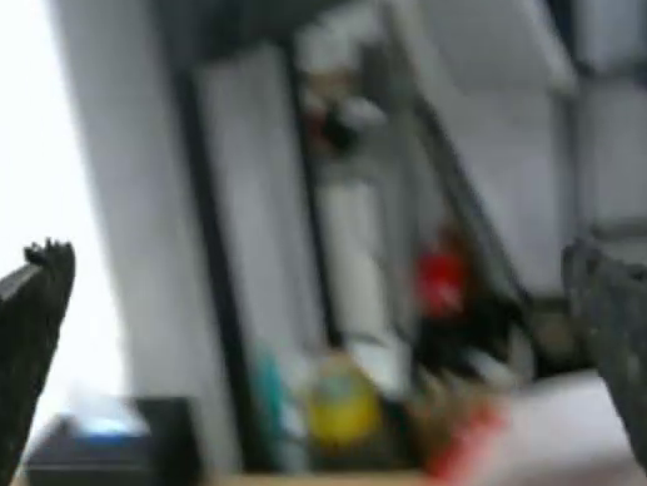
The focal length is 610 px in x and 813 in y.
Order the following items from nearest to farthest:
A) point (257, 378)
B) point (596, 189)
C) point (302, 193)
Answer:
point (257, 378) < point (302, 193) < point (596, 189)

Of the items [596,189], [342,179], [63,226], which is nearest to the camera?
[63,226]

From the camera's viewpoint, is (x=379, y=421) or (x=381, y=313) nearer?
(x=379, y=421)

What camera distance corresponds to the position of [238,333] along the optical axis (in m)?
0.918

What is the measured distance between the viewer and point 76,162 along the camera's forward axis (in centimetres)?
74.9

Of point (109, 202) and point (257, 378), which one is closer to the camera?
point (109, 202)

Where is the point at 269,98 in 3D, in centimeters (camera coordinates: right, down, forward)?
(-10.8, -21.2, 119.5)

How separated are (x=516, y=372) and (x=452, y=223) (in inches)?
28.34

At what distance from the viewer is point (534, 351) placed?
2139mm

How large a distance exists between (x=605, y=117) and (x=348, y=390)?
2.140m

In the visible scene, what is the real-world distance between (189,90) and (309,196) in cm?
57.0

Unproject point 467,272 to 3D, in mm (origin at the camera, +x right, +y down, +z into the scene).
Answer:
(583, 91, 2557)

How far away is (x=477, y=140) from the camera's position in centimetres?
285.5

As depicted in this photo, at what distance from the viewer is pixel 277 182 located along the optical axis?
1.232 meters

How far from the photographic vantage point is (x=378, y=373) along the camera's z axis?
121.8cm

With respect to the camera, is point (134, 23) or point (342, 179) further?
point (342, 179)

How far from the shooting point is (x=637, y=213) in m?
2.826

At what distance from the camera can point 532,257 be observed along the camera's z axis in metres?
2.930

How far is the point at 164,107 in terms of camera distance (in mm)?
920

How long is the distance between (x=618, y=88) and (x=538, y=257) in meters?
0.637

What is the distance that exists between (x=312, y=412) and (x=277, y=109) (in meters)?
0.460

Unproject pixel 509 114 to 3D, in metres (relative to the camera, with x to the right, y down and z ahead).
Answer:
(0.820, -0.427, 2.797)

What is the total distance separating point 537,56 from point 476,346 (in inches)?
31.40
